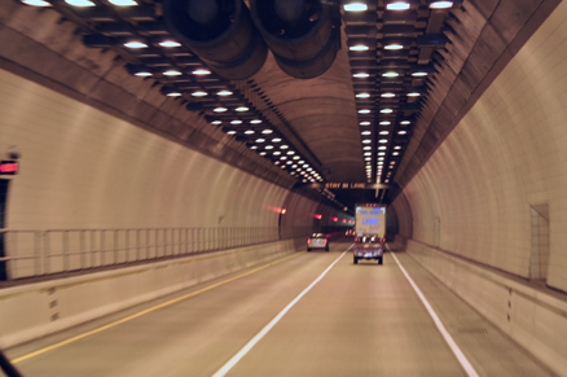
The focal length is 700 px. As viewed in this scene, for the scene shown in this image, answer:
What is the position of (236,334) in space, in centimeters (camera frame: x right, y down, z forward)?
(-95, 293, 1392)

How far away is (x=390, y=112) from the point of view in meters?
26.4

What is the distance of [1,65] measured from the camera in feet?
50.2

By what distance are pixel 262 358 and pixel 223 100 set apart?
1403cm

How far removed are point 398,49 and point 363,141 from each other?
19.7 meters

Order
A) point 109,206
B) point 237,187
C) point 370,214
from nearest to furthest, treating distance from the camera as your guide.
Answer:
point 109,206 → point 237,187 → point 370,214

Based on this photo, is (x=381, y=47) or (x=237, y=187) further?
(x=237, y=187)

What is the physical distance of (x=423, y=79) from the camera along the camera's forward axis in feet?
69.5

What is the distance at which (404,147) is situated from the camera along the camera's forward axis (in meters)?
38.1

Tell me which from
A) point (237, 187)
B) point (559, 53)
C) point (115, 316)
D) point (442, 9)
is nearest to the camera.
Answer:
point (559, 53)

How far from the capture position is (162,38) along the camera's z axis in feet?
53.6

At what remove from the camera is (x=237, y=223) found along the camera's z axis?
46.6m

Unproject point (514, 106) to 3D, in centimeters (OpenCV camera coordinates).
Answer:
(504, -178, 1514)

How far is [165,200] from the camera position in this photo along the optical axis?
30.5m

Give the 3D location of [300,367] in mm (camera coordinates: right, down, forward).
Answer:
(267, 2723, 10579)

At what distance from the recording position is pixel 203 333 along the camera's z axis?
14.1m

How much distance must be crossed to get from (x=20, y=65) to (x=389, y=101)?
12.9 meters

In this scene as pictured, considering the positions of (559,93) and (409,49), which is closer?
(559,93)

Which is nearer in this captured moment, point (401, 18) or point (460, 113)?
point (401, 18)

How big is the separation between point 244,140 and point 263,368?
2513 centimetres

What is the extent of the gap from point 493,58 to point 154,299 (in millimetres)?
12354

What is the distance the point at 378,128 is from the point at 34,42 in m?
18.7

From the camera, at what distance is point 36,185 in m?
19.2
